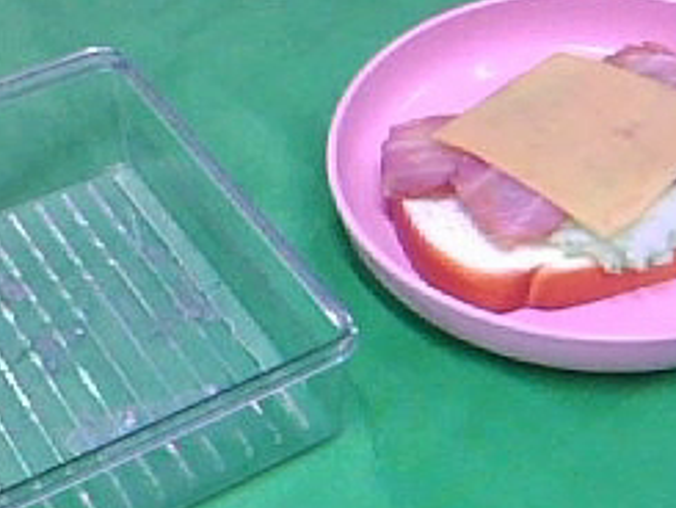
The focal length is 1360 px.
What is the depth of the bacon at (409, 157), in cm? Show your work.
Real span: about 3.0 cm
Endpoints: (382, 157), (459, 157)
Apparent span = 459 - 382 = 77 px
Depth = focal length * real span / apparent span = 1360 * 3.0 / 77 = 53.0 cm
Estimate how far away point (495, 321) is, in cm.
46.6
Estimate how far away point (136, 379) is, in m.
0.48
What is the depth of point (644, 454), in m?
0.46
